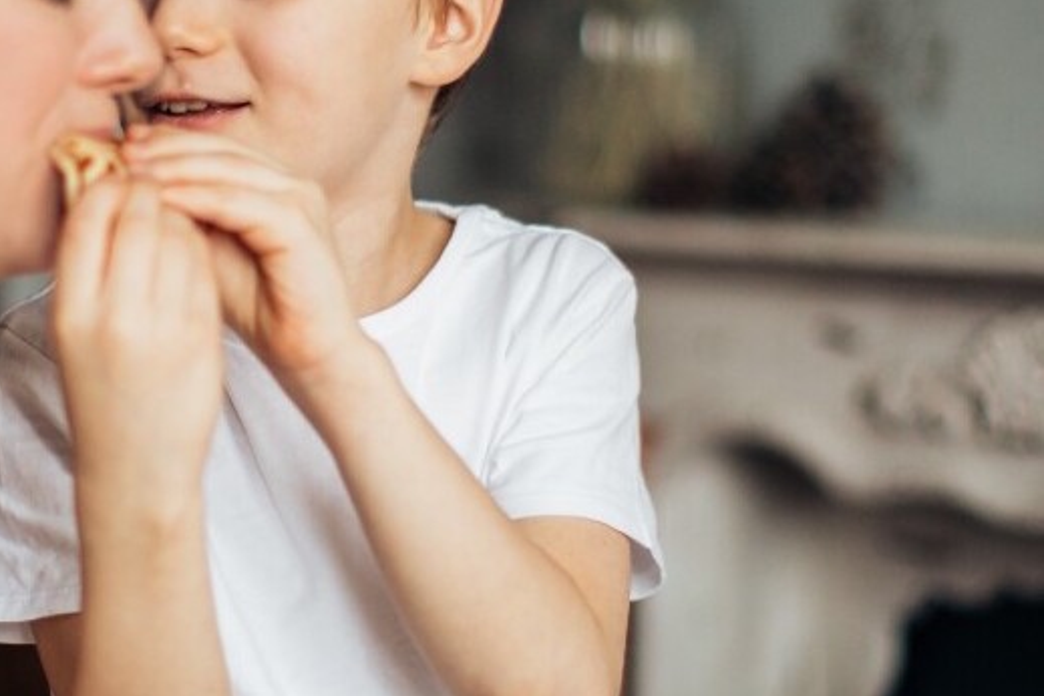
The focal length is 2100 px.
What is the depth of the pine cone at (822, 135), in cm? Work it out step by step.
Opposite edges: (733, 166), (896, 165)
True span ≈ 22.2 cm
Apparent span = √((896 - 733)² + (166 - 165)²) = 163 px
Distance = focal length × true span / apparent span = 2100 × 22.2 / 163 = 286.0 cm
